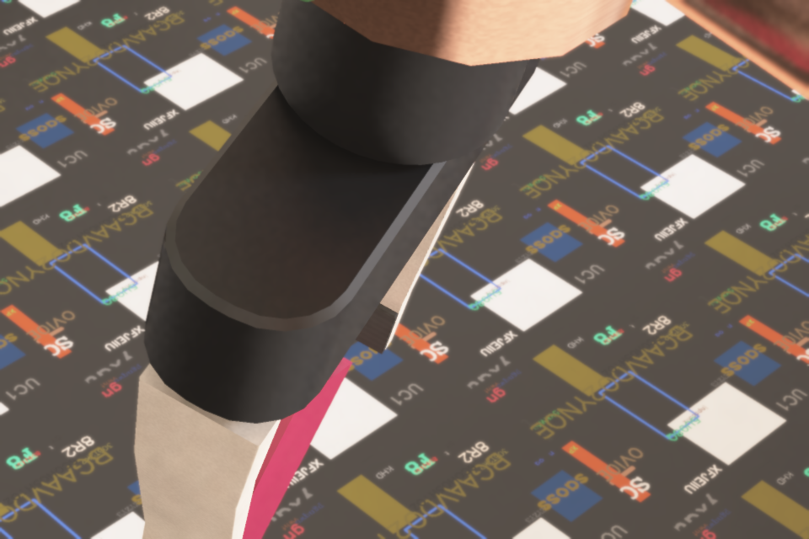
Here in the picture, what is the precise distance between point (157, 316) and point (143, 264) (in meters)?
1.911

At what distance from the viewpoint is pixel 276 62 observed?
463 mm

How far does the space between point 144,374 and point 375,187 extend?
64 mm

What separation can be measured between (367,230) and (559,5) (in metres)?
0.071

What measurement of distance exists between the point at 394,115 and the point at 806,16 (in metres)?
0.205

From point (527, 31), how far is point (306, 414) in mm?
210

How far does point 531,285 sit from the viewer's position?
232.6cm

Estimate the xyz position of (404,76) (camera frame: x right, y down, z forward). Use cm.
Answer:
(0.0, -3.8, 43.7)

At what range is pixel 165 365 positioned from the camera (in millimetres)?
457

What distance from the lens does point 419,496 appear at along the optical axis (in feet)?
6.848

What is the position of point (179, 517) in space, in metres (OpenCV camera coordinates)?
(-0.054, 0.059, 0.526)

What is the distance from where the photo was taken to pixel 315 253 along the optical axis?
444 mm

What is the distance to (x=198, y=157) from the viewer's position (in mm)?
2496

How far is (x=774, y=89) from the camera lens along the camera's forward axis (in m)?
2.607

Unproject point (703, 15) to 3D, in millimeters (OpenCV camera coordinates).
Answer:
(39, -33, 290)

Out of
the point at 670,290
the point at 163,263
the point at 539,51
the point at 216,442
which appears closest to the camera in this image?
the point at 539,51

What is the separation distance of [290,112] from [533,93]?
84.56 inches

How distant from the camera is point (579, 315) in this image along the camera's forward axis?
2290 mm

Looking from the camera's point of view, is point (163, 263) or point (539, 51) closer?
point (539, 51)

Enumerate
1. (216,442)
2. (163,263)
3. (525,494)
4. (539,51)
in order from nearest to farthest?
(539,51) → (163,263) → (216,442) → (525,494)

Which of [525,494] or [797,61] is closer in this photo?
[797,61]

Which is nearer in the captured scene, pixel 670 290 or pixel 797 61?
pixel 797 61

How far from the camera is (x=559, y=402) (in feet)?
7.178
